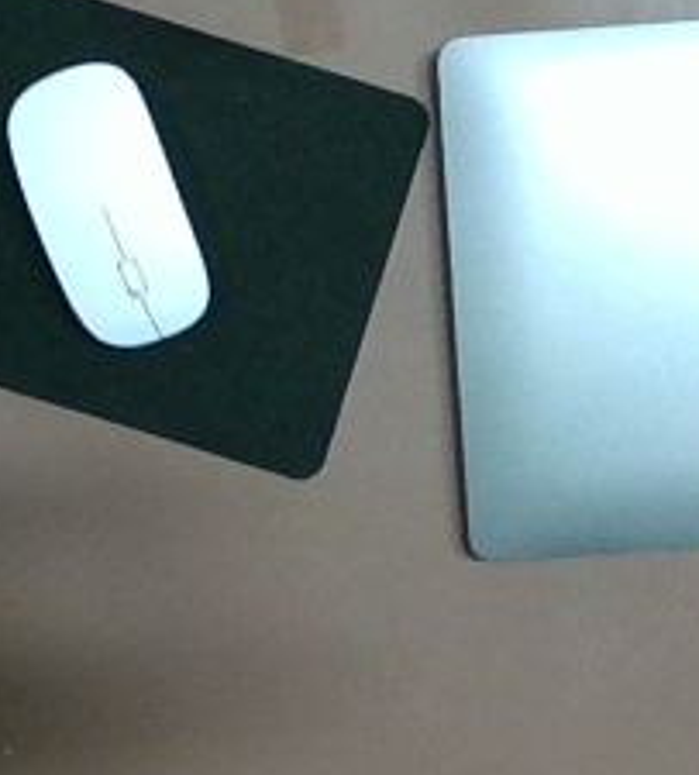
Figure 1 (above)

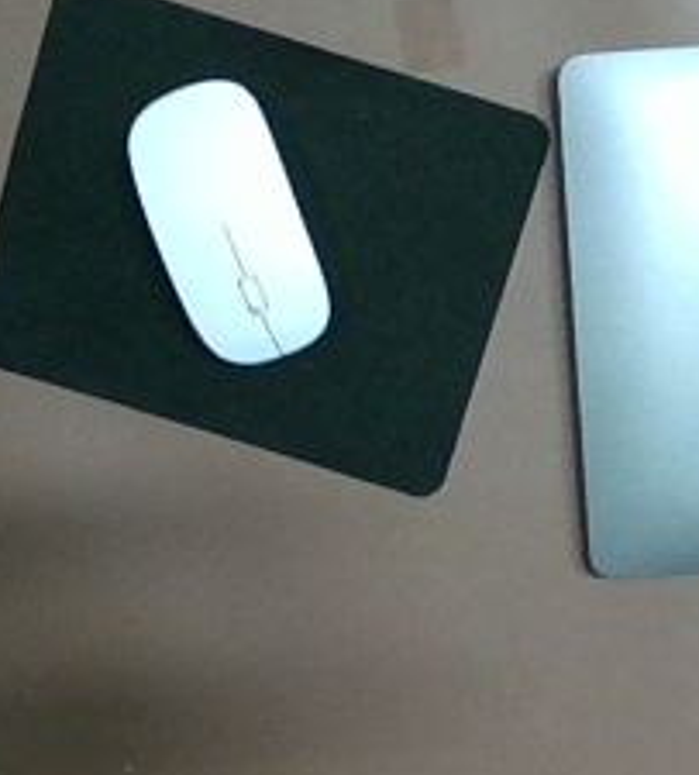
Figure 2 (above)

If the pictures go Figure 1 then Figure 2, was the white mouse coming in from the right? no
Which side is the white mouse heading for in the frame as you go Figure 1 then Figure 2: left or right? right
